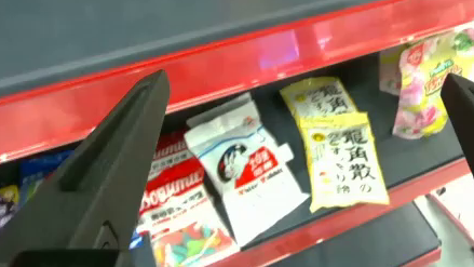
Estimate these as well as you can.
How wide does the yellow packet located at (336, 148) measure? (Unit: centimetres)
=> Roughly 12.8 centimetres.
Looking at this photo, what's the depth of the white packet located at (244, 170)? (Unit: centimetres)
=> Estimated at 60.5 centimetres.
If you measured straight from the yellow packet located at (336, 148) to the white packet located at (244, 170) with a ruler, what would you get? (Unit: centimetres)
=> 17.3 centimetres or so.
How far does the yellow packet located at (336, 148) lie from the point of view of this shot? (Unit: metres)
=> 0.654 metres or so.
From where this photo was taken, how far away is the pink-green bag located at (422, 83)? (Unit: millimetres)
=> That's 608 millimetres.
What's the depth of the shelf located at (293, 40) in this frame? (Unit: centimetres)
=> 25.8 centimetres from the camera.
